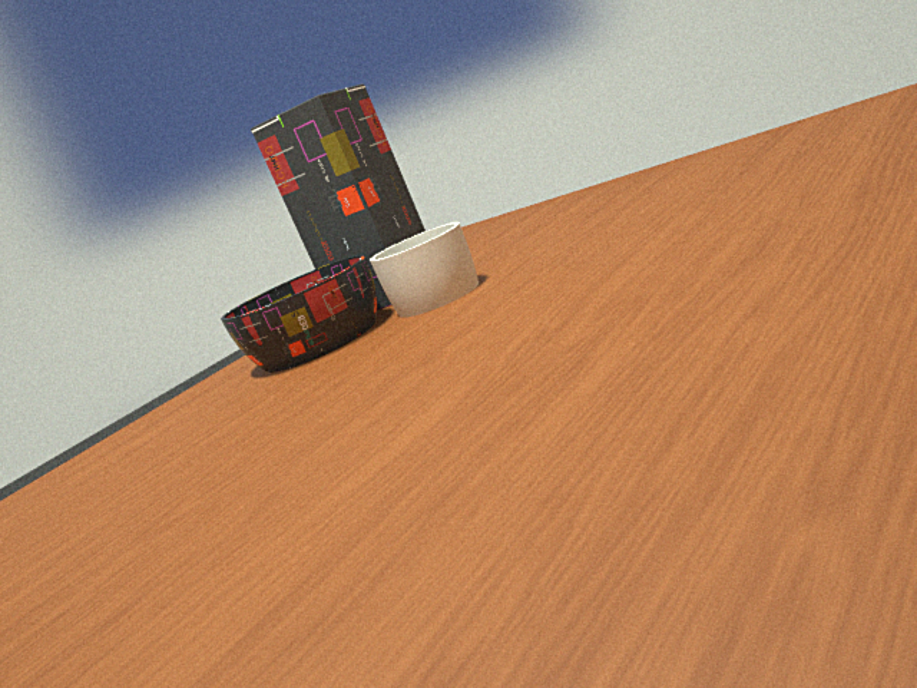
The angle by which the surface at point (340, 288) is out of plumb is 4°.
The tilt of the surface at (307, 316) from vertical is 8°.
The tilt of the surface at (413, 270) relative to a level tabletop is 89°.
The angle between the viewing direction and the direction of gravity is 76°.
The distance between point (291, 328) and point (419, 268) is 0.09 m.
